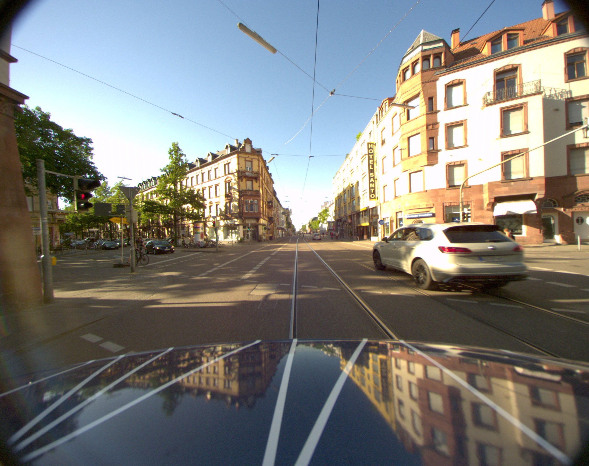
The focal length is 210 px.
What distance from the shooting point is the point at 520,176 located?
16.1m

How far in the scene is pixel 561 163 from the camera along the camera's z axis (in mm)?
15620

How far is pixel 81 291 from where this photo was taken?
6792 millimetres

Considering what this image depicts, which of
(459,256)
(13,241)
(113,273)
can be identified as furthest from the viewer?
(113,273)

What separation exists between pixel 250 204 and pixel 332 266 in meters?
29.5

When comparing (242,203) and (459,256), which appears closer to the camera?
(459,256)

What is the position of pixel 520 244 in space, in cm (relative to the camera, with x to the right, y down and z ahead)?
(387, 16, 356)

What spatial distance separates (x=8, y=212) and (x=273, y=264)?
8619 millimetres

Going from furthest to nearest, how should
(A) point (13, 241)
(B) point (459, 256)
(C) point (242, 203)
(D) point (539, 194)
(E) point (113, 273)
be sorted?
1. (C) point (242, 203)
2. (D) point (539, 194)
3. (E) point (113, 273)
4. (A) point (13, 241)
5. (B) point (459, 256)

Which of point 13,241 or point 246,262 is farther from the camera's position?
point 246,262

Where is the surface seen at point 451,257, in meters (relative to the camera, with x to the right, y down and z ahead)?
(3.13, 0.44, 4.15)

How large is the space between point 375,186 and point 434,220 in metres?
10.6

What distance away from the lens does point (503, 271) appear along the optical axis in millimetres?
3350

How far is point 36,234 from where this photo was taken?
489 cm

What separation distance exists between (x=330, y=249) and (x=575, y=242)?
18337 millimetres

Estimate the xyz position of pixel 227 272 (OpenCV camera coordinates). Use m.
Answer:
(-3.19, 1.70, 9.63)

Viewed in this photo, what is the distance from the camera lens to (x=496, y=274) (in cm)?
338

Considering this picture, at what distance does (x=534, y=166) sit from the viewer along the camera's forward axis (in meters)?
15.7

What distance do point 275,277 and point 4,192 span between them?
6.96 meters

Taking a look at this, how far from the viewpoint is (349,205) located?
44283 mm

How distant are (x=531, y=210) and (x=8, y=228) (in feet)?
86.8

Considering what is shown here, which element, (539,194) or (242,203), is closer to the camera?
(539,194)

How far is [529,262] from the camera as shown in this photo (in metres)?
3.28
